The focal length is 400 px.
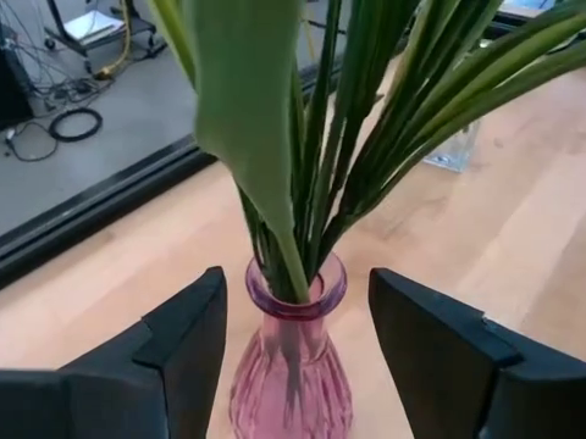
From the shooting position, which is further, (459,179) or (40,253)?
(459,179)

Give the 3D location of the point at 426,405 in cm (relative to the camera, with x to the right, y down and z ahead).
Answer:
(2.6, 3.6, 7.9)

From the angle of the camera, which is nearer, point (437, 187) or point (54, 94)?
point (437, 187)

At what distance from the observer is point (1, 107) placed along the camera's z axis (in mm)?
1934

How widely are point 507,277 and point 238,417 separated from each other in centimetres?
23.2

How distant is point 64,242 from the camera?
0.320 m

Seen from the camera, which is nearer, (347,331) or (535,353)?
(535,353)

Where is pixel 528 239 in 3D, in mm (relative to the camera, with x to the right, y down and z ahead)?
(196, 17, 345)

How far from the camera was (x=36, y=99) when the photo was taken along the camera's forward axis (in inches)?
84.54

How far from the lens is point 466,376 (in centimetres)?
6.5

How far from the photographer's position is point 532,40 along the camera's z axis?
8.2 cm

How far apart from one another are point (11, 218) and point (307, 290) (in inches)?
72.22

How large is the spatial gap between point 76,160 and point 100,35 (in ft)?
3.552

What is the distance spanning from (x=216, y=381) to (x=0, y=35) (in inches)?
96.37

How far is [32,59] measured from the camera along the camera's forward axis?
2.283 m

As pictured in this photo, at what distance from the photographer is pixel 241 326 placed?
0.279m

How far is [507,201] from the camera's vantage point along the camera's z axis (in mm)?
379
